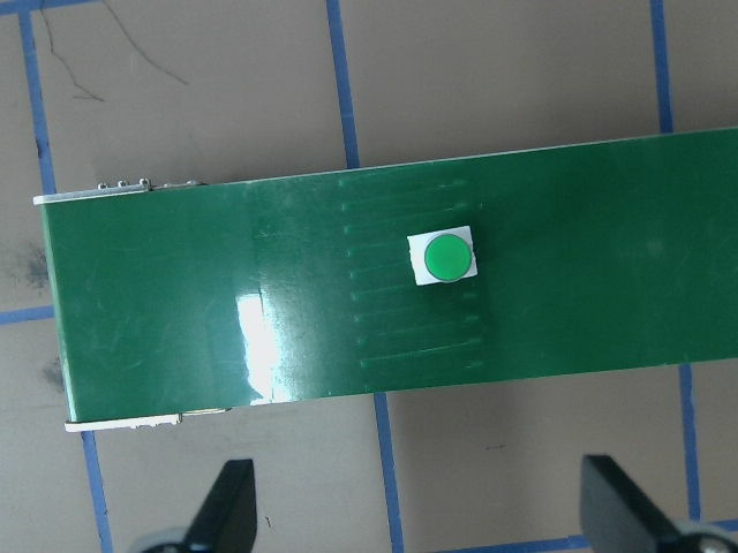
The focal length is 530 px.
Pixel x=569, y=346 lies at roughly 35.2 cm from the camera.
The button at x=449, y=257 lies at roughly 32.8 cm from the camera.
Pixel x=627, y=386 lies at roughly 41.8 cm from the camera.
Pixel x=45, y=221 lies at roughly 35.3 cm from the camera.
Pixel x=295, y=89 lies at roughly 41.1 cm from the camera.
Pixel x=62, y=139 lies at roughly 41.9 cm from the camera.
